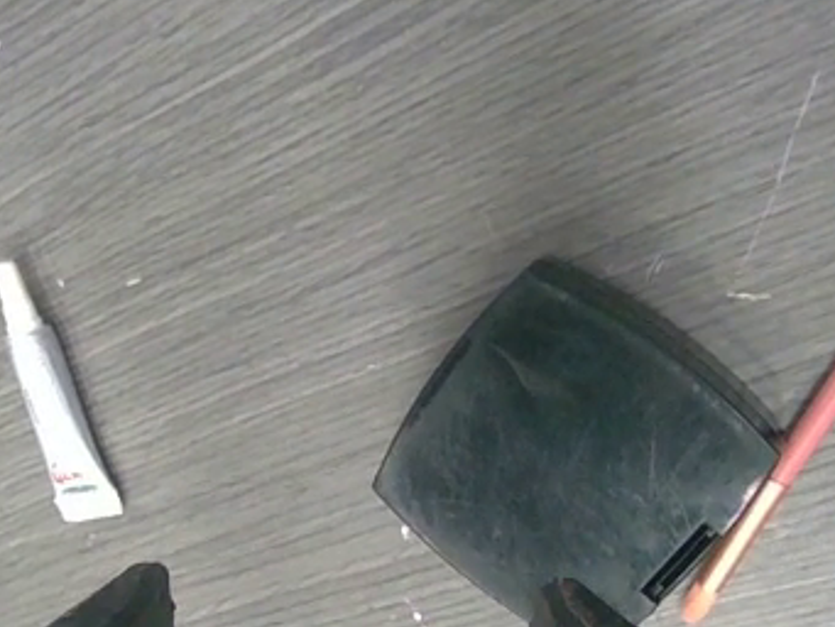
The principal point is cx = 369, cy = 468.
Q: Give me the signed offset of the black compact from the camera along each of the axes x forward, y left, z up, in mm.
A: 215, -42, 2
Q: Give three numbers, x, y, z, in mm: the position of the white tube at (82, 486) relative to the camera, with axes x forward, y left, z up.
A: 283, 77, -5
